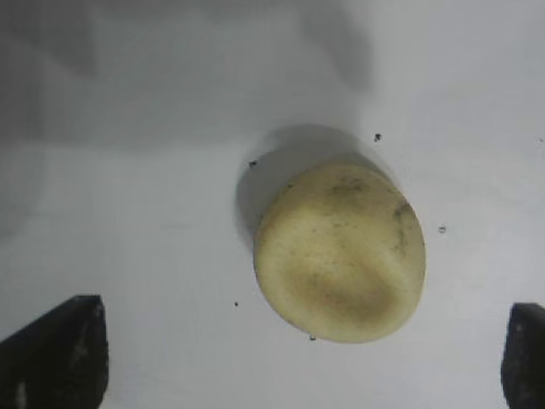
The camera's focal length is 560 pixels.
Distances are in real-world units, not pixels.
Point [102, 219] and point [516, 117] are 0.150 m apart.
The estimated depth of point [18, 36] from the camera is 0.196 m.
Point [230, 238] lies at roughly 0.206 m from the camera.
